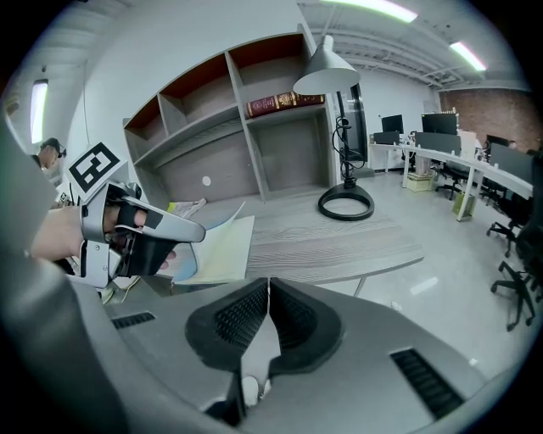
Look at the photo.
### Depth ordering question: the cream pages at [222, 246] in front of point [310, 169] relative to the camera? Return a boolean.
true

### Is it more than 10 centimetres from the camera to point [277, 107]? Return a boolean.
true

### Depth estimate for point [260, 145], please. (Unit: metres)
Depth: 0.494 metres.

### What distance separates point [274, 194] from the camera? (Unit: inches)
It's roughly 20.5 inches from the lens.

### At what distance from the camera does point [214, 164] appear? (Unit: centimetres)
Around 55.2 centimetres.

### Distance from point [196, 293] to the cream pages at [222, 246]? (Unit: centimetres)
About 21.9 centimetres apart.

